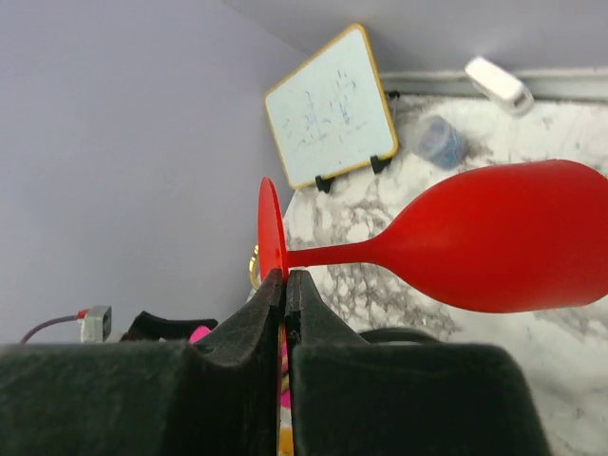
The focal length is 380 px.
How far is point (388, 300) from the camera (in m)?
0.546
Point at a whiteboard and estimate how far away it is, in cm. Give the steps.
Position in the image: (328, 109)
Opposite edges: (311, 58), (347, 170)
Size in pixels = √((347 − 311)² + (170 − 58)²) = 118 px
True size ≈ 20.9 cm
Depth = focal length × true size / size in pixels = 380 × 20.9 / 118 = 67.3 cm
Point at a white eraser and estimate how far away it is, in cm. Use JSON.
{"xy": [490, 80], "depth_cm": 46.7}
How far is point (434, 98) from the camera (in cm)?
58.9
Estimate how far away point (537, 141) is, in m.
0.434
